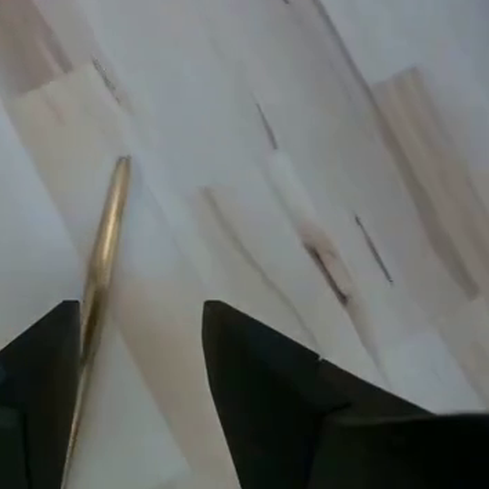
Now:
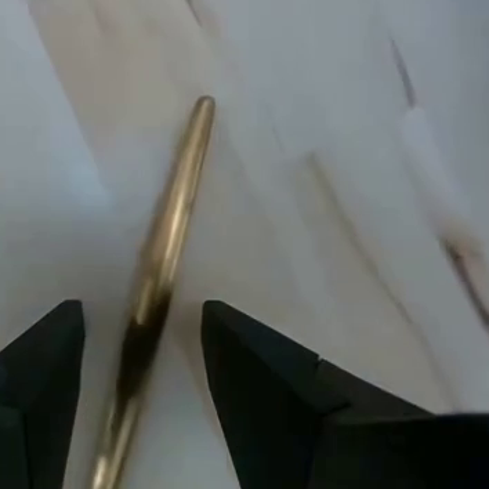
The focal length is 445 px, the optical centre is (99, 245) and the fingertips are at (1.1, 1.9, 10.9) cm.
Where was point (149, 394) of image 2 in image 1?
[96, 368]
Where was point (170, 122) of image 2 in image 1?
[103, 172]
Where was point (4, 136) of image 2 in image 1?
out of view
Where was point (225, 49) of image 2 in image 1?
[139, 120]
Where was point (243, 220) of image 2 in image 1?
[158, 237]
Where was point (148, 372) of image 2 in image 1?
[97, 351]
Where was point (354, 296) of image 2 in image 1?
[243, 287]
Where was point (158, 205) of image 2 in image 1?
[97, 229]
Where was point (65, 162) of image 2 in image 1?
[32, 204]
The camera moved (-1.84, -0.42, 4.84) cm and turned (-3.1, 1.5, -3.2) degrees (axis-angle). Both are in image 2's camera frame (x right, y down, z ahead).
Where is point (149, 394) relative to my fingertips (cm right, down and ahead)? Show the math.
Same point in image 1: (96, 368)
Lens distortion: small
Without the rotation = (96, 368) rotated by (3.1, -1.5, 3.2) degrees = (78, 342)
Shift in x = 78 - 149 = -71 px
Pixels from centre = 78 - 99 = -21 px
Depth = (focal length * move right - pixels from centre * move ahead) / shift = (445 * (-1.84) - (-21) * 4.84) / (-71) = (-818.8 - (-101.64)) / (-71) = -717.16 / (-71) = 10.1 cm
Right of the camera = (x - centre x) * depth / focal length = (149 - 99) * 10.1 / 445 = 1.1 cm
Down from the camera = (y - centre y) * depth / focal length = (394 - 245) * 10.1 / 445 = 3.4 cm
Offset = (right, down, depth) - fingertips = (1.1, 3.4, 10.1) - (1.1, 1.9, 10.9) = (0.0, 1.5, -0.8) cm
Between the fingers? maybe
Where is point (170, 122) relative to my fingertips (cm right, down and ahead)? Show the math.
Same point in image 1: (103, 172)
Lens distortion: small
Without the rotation = (103, 172) rotated by (3.1, -1.5, 3.2) degrees = (96, 147)
Shift in x = 96 - 170 = -74 px
Pixels from centre = 96 - 99 = -3 px
Depth = (focal length * move right - pixels from centre * move ahead) / shift = (445 * (-1.84) - (-3) * 4.84) / (-74) = (-818.8 - (-14.52)) / (-74) = -804.28 / (-74) = 10.9 cm
Right of the camera = (x - centre x) * depth / focal length = (170 - 99) * 10.9 / 445 = 1.7 cm
Down from the camera = (y - centre y) * depth / focal length = (122 - 245) * 10.9 / 445 = -3.0 cm
Offset = (right, down, depth) - fingertips = (1.7, -3.0, 10.9) - (1.1, 1.9, 10.9) = (0.6, -4.9, 0.0) cm
Between the fingers? no
